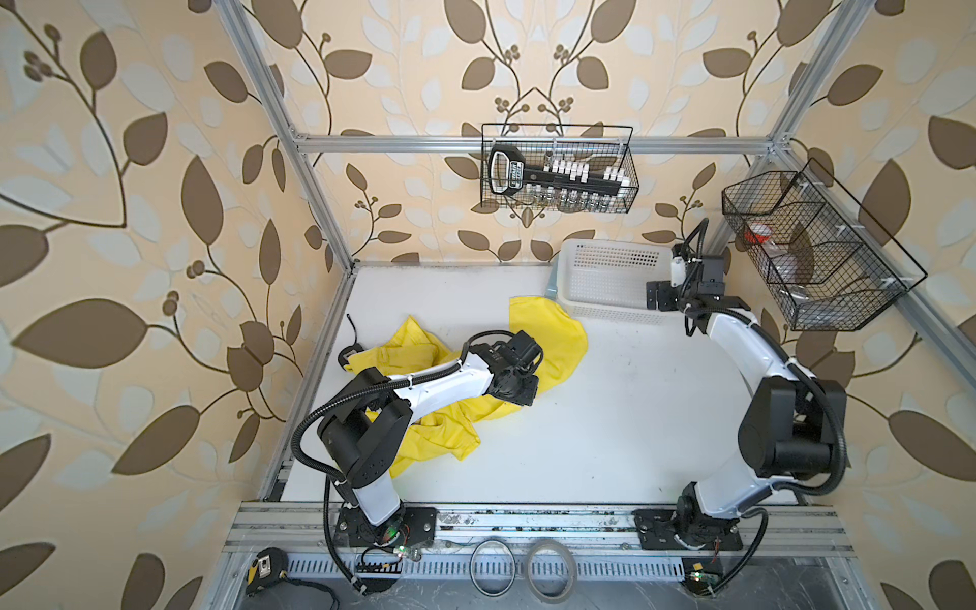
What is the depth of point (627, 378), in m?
0.983
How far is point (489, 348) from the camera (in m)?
0.666
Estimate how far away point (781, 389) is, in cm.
46.4
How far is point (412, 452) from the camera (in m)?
0.804
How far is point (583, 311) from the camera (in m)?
1.053
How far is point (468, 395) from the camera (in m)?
0.602
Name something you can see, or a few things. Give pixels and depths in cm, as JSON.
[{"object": "red capped item in basket", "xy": [759, 233], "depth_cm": 82.1}]
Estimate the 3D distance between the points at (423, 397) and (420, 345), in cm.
49.2
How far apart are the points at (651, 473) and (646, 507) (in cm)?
8.1
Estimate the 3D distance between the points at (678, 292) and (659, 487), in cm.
42.1
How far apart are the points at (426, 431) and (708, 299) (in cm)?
62.4
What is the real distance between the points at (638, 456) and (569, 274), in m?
0.563
